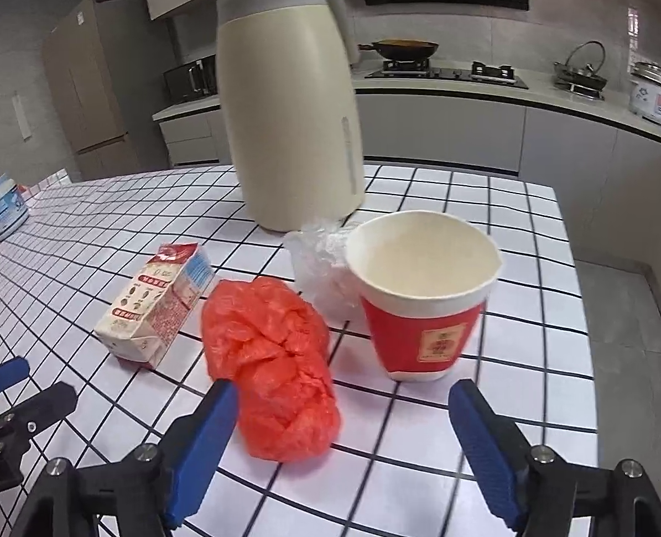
Prompt: Say how far the spot at pixel (193, 488) is from the spot at pixel (505, 163). (in metres)
Response: 1.534 metres

Prompt: I'm trying to figure out how much farther back the spot at pixel (258, 133) is than the spot at pixel (491, 298). Any idea, in metres?
Response: 0.038 metres

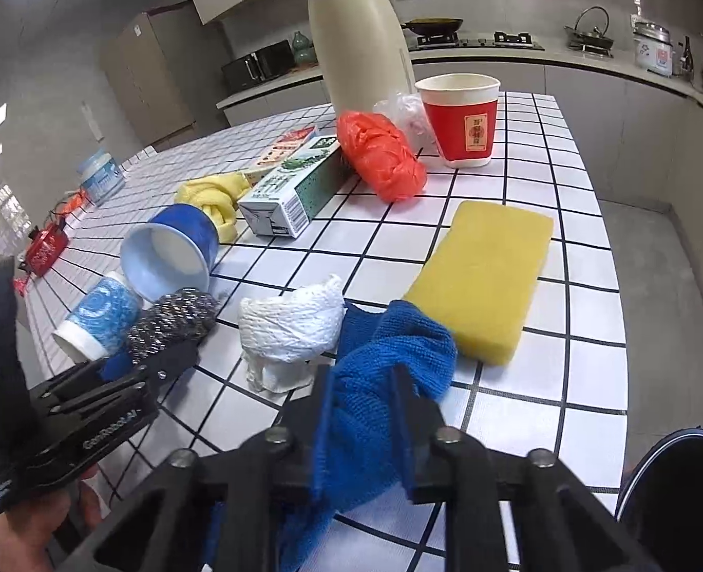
Prompt: Say how far the spot at pixel (147, 199) is from the spot at pixel (129, 289). (in metres)
Response: 0.396 metres

Prompt: I'm trying to figure out how much farther back the spot at pixel (592, 88) is than the spot at pixel (147, 199). Any idea, in metres?
Response: 0.385 metres

